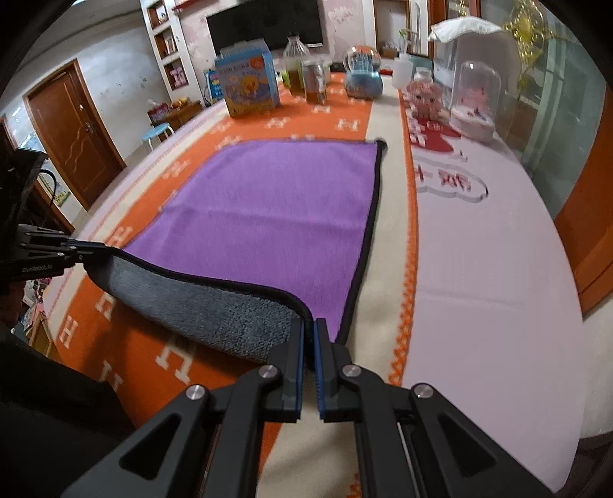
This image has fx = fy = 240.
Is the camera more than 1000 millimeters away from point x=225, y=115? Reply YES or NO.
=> NO
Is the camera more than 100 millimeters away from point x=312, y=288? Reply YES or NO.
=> YES
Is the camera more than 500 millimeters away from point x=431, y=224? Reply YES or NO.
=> NO
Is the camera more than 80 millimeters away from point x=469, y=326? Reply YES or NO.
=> YES
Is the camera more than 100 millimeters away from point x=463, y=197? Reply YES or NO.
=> YES
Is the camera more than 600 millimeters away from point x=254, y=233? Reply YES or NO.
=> NO
